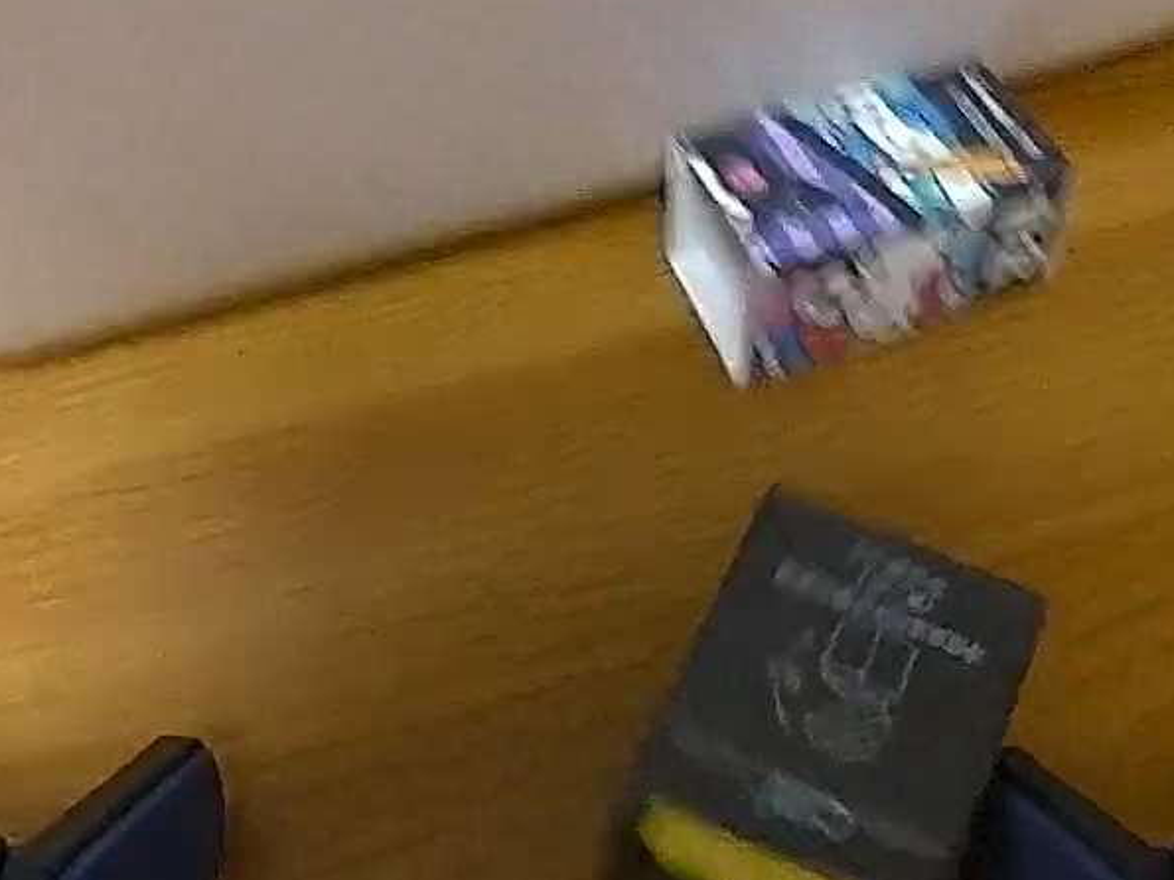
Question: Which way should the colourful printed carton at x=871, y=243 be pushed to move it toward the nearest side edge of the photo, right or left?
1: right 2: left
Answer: 1

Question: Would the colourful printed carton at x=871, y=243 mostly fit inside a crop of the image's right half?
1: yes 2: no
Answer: 1

